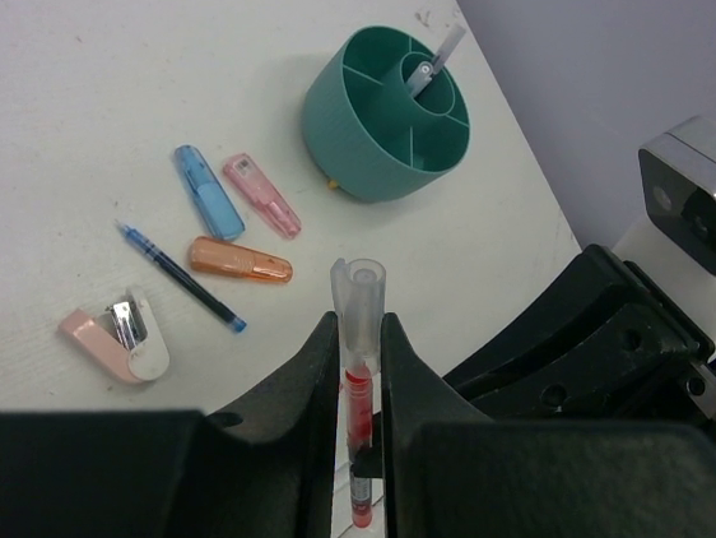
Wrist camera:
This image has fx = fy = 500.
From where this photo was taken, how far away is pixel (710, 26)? 54.8 cm
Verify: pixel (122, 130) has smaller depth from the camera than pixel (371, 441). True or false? false
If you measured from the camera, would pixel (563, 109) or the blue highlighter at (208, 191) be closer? the blue highlighter at (208, 191)
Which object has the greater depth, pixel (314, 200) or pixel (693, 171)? pixel (314, 200)
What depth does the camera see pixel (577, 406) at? 16.9 cm
